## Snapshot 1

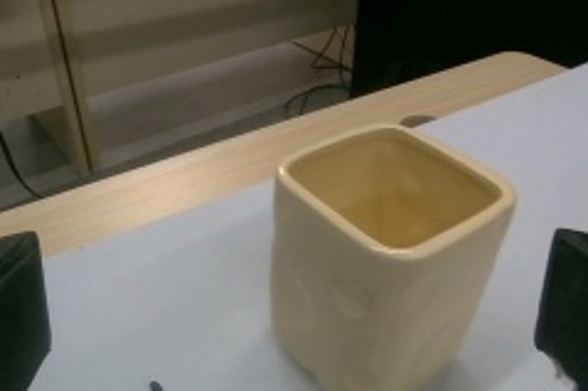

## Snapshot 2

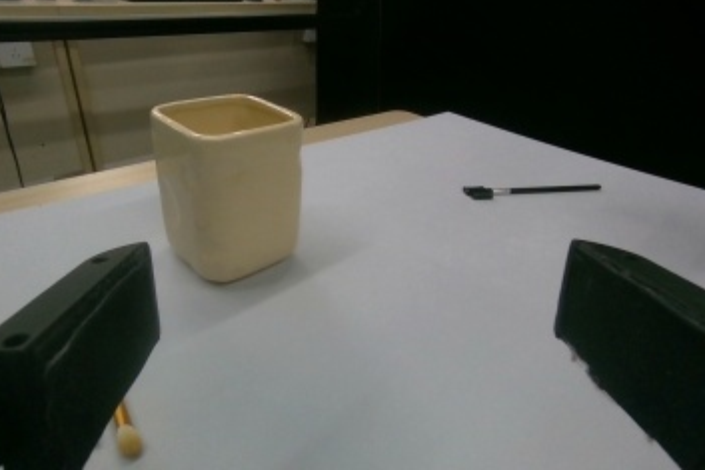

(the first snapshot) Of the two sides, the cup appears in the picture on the right.
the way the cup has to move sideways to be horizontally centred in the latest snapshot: right.
